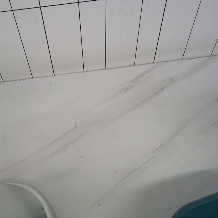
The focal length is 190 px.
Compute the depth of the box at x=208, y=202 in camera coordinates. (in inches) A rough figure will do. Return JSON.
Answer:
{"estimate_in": 8}
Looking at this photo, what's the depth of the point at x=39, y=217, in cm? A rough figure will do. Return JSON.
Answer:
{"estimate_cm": 20}
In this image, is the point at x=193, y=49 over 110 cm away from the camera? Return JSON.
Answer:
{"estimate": false}
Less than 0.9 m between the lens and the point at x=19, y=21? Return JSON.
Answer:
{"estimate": true}
